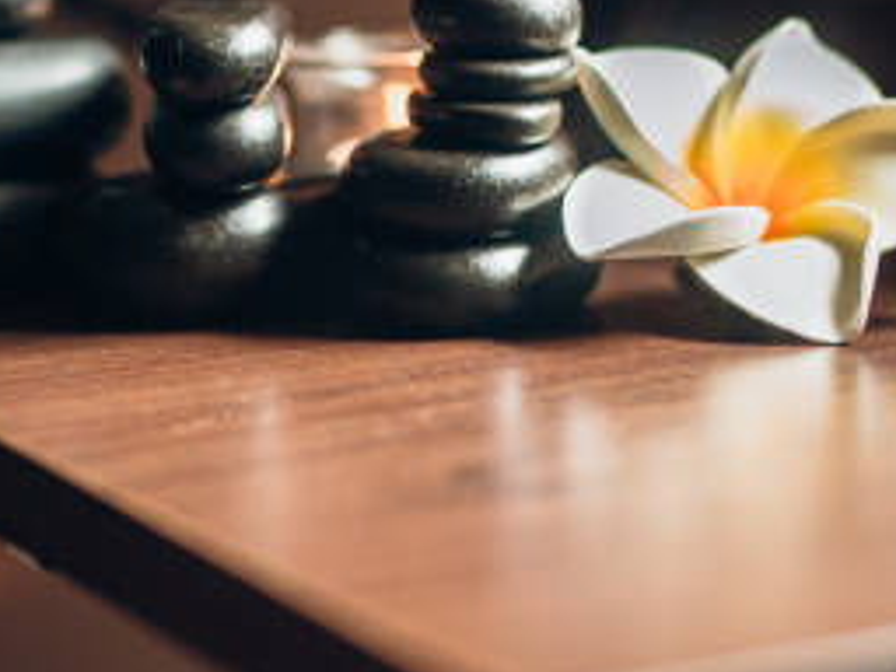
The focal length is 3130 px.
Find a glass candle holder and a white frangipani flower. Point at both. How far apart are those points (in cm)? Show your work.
Glass candle holder: at (348, 92), depth ≈ 60.7 cm
White frangipani flower: at (768, 176), depth ≈ 56.4 cm
Difference across the image ≈ 7.4 cm
Depth difference = 60.7 - 56.4 = 4.3 cm
Straight-line distance = sqrt(difference across the image^2 + depth difference^2) = sqrt(7.4^2 + 4.3^2) = 8.6 cm
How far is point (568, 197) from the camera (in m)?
0.547
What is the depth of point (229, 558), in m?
0.447
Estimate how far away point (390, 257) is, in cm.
55.0
